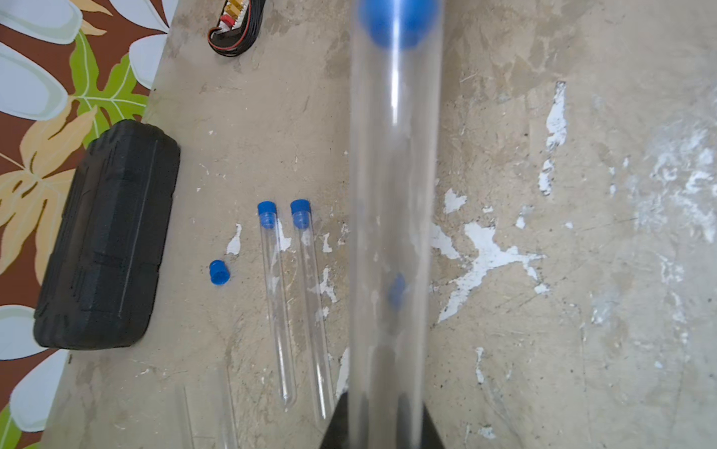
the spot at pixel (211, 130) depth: 435 millimetres.
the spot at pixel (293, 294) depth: 283 millimetres.
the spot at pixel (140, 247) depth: 395 millimetres.
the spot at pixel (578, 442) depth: 154 millimetres.
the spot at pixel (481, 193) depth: 212 millimetres.
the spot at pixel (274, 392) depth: 268 millimetres.
